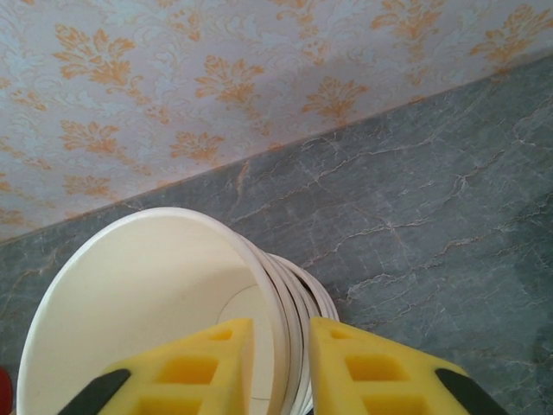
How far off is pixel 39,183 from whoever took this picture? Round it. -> Its depth is about 36 cm.
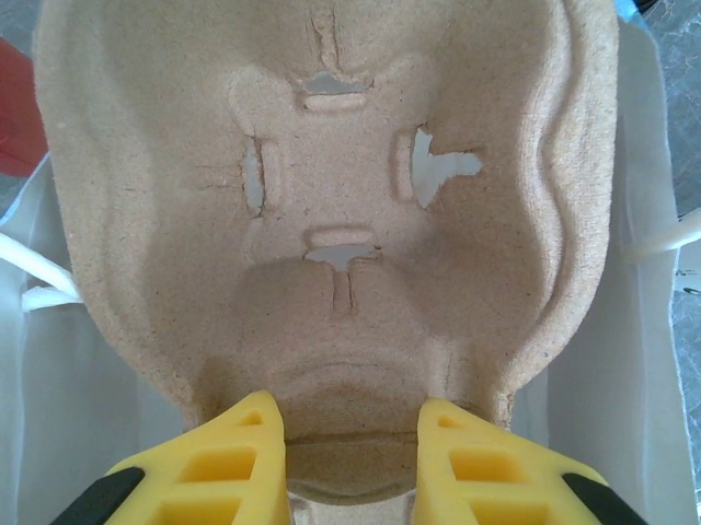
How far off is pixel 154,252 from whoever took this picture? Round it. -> Its depth is about 10 cm.
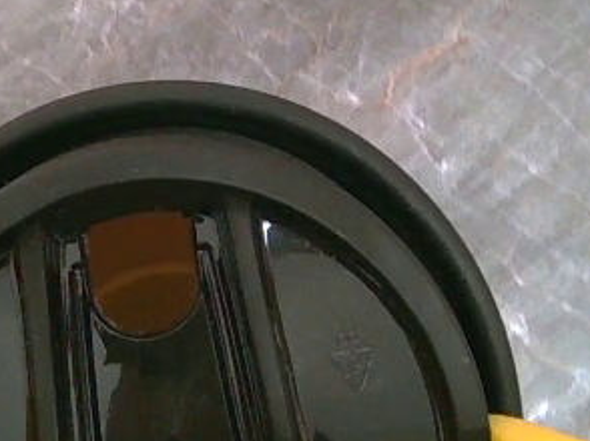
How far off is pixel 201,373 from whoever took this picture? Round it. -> Its depth is about 9 cm.
